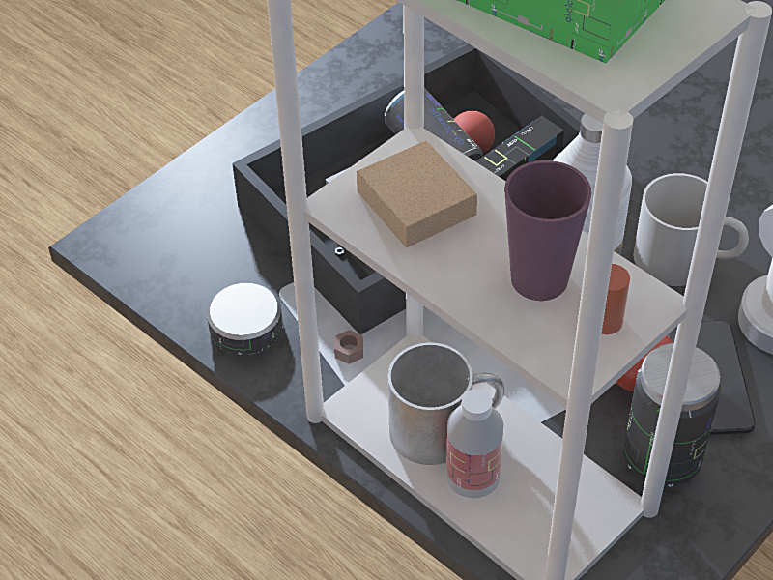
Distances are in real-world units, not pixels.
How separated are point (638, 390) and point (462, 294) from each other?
27.7 cm

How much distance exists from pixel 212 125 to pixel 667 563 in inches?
71.69

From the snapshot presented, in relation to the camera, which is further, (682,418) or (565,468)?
(682,418)

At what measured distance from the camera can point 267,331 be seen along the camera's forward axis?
5.408 ft

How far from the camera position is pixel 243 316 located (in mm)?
1659

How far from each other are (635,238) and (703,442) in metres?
0.36

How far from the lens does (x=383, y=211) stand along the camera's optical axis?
4.369 feet

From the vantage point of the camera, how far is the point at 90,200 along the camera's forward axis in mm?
2925

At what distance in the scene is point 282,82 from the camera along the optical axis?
123.4 cm

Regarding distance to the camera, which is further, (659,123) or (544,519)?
(659,123)

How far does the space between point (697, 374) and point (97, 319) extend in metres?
1.52

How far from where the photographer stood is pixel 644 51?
3.296 feet

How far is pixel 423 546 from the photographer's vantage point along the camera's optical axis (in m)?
1.52

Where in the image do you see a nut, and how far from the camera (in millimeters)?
(349, 340), 1668 millimeters

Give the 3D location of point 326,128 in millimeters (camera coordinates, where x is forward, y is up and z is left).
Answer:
(1812, 200, 75)

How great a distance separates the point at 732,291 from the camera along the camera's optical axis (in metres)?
1.72

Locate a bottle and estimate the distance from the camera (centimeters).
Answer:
(474,446), 145.2 centimeters

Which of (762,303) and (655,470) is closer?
(655,470)

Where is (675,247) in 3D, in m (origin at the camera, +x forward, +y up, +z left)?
(1.676, 0.048, -0.332)
